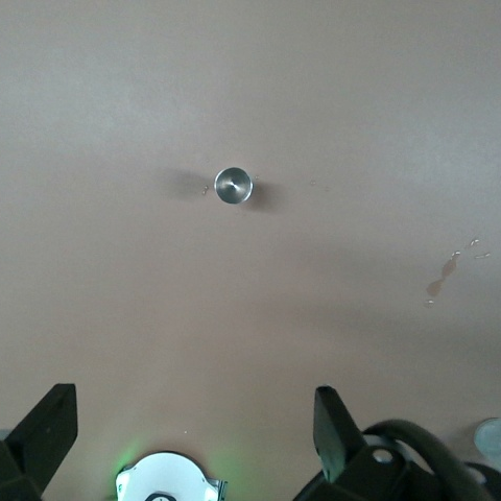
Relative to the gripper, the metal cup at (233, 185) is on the right.
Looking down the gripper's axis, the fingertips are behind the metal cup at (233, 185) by three hundred seventy-eight millimetres.
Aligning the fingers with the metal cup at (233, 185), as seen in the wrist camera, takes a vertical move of one hundred twenty-one millimetres up.
